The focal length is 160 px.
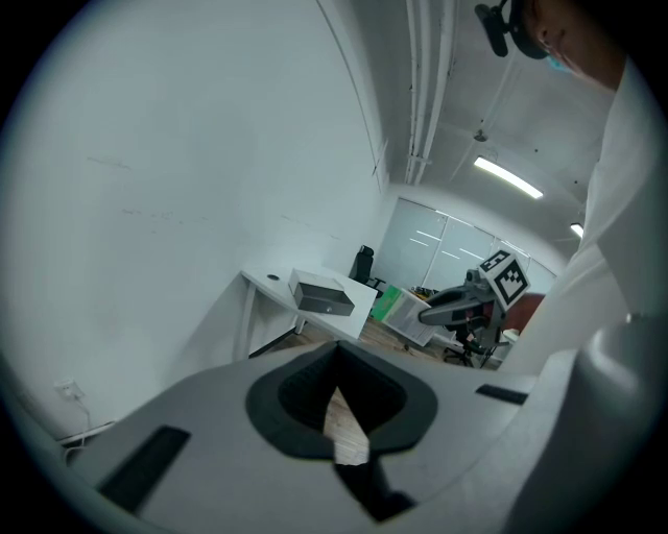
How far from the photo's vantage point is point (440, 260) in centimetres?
224.7

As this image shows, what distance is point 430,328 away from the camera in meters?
0.24

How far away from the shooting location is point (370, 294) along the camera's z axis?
3.331ft

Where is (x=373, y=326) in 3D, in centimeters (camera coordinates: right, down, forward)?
(54.0, 82.9, 207.4)

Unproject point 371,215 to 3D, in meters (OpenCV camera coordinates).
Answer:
(0.533, -0.753, 2.186)

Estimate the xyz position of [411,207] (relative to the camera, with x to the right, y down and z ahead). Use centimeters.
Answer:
(128.0, -99.9, 236.0)

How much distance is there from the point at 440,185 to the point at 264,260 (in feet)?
9.33

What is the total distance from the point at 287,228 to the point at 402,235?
7.066 ft

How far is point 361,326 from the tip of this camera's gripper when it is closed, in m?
0.49

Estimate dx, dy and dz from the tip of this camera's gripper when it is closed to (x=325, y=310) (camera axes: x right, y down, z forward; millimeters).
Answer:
(-41, 105, 456)

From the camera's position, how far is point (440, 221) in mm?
2214

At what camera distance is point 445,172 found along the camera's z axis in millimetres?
2021

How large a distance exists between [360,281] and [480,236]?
2127mm

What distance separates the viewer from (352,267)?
243.2 cm

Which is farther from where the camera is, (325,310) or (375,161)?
(375,161)

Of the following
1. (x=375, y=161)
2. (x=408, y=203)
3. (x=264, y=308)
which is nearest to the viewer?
(x=264, y=308)

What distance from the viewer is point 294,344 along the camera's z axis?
1278mm

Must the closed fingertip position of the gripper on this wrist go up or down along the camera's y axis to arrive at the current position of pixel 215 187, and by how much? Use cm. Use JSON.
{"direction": "up", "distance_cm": 31.4}

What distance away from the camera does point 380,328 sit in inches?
82.41

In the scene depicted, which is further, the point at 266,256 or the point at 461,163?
the point at 461,163

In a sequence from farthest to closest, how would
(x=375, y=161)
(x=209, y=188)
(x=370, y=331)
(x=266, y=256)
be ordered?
1. (x=370, y=331)
2. (x=375, y=161)
3. (x=266, y=256)
4. (x=209, y=188)

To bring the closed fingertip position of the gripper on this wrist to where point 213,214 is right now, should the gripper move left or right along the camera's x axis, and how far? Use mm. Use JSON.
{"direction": "left", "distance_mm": 415}

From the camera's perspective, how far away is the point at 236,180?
0.46m

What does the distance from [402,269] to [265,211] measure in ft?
7.66

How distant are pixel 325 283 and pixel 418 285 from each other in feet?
7.23

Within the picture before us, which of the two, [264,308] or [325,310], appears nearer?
[325,310]

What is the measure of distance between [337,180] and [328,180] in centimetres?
12.9
